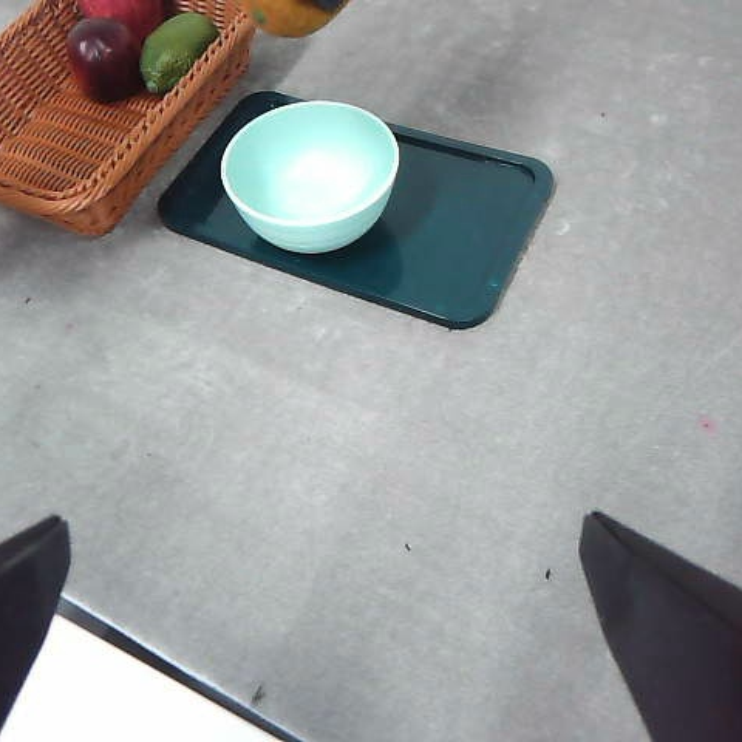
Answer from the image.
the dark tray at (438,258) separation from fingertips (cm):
38
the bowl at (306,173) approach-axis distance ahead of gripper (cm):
43
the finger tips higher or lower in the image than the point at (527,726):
higher
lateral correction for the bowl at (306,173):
left
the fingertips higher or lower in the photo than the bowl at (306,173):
lower
